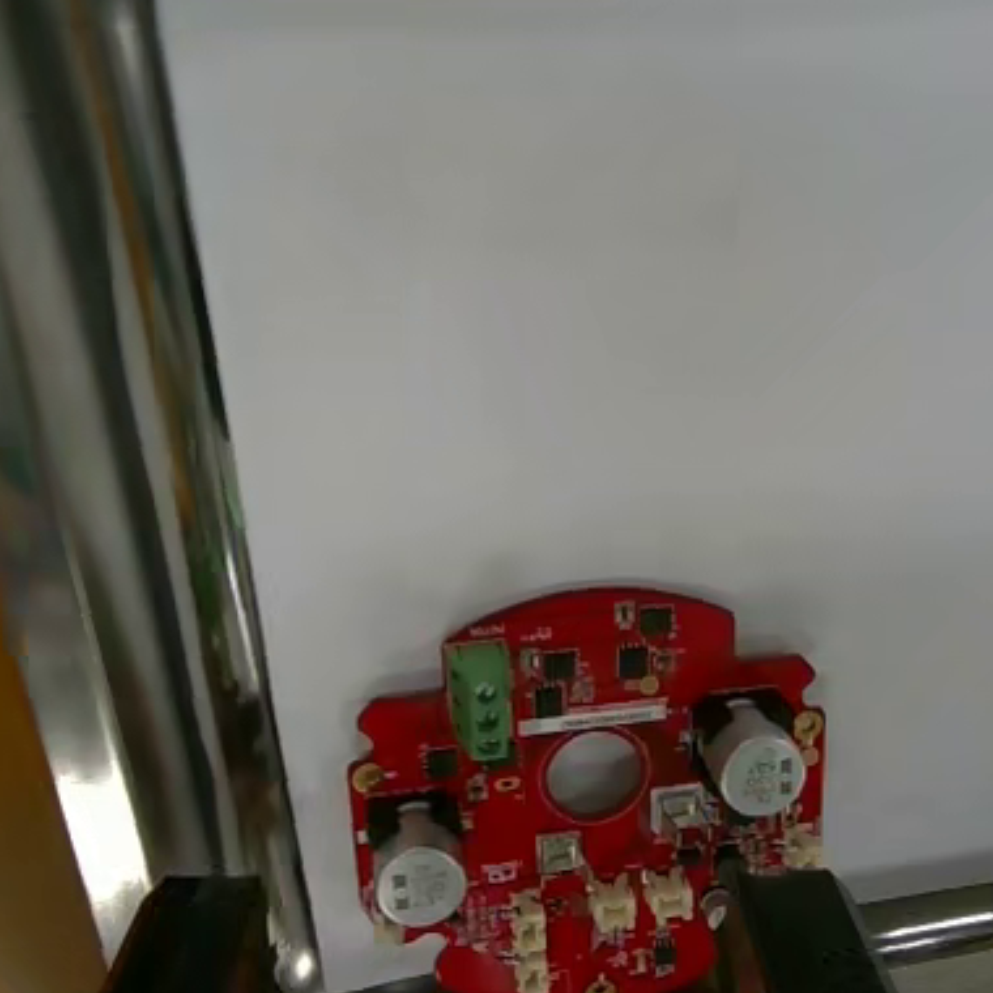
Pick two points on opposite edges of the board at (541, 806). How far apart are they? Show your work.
True span: about 9.2 cm
Opposite edges: (352, 830), (824, 771)
Span in pixels = sqrt((824 - 352)^2 + (830 - 771)^2) = 476 px
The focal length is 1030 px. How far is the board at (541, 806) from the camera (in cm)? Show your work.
Depth = focal length * true span / span in pixels = 1030 * 9.2 / 476 = 19.9 cm
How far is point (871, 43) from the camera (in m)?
0.159
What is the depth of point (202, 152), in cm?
14.9
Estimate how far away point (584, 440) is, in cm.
17.5
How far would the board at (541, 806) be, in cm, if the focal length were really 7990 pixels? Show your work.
Depth = focal length * true span / span in pixels = 7990 * 9.2 / 476 = 154.4 cm
